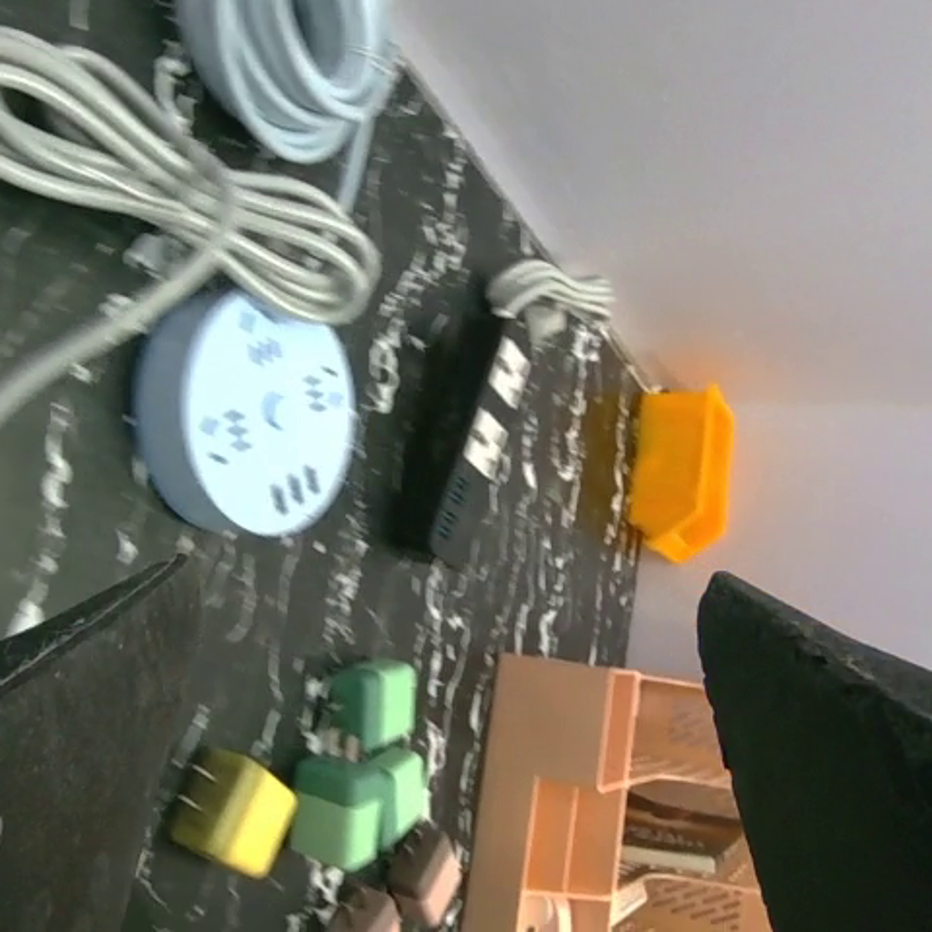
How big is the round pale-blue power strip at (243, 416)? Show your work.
Physical span ≈ 9.6 cm
Edges: (231, 531), (257, 301)
Span in pixels = sqrt((257 - 231)^2 + (531 - 301)^2) = 231 px
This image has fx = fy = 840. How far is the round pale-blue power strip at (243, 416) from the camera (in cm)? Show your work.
Distance from the camera = focal length * physical span / span in pixels = 840 * 9.6 / 231 = 34.9 cm
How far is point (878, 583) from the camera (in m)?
0.875
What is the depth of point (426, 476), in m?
0.502
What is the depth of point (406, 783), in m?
0.477
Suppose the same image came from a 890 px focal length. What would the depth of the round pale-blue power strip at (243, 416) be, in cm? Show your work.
Distance from the camera = focal length * physical span / span in pixels = 890 * 9.6 / 231 = 37.0 cm
